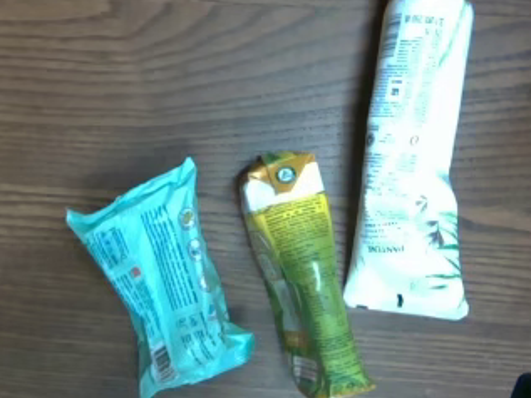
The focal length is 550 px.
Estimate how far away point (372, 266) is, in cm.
31.2
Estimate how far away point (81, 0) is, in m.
0.35
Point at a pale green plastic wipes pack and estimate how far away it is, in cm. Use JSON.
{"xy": [143, 238], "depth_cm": 31.6}
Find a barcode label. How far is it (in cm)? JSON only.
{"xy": [161, 358], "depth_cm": 31.9}
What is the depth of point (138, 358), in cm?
34.8
